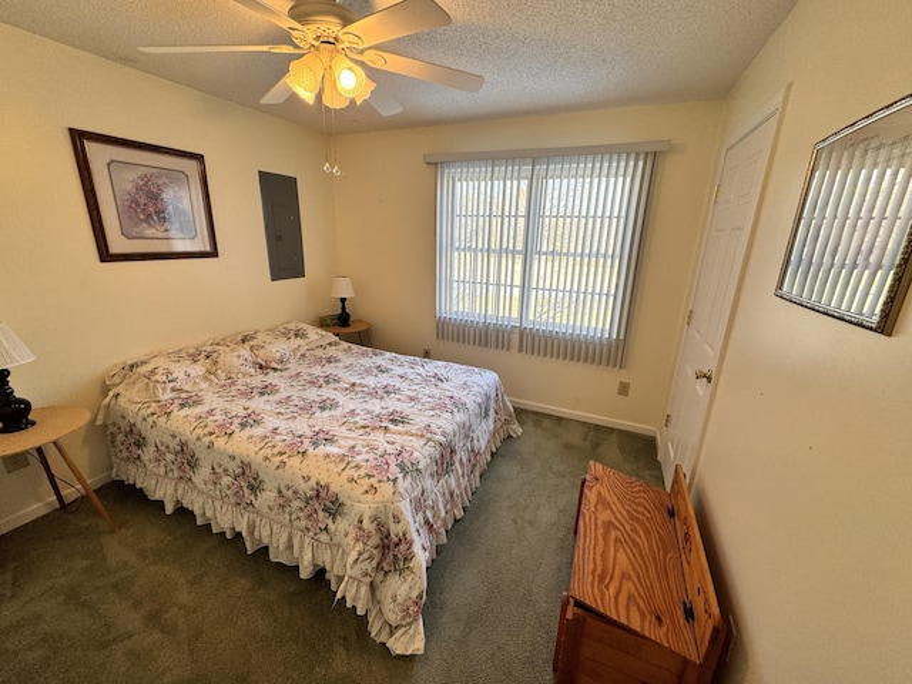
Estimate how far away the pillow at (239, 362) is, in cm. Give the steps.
Endpoints: (214, 364), (258, 364)
Actual size ≈ 30.3 cm
Size in the image = 258 − 214 = 44 px
Focal length ≈ 360 px
Depth = focal length × actual size / size in the image = 360 × 30.3 / 44 = 247.9 cm
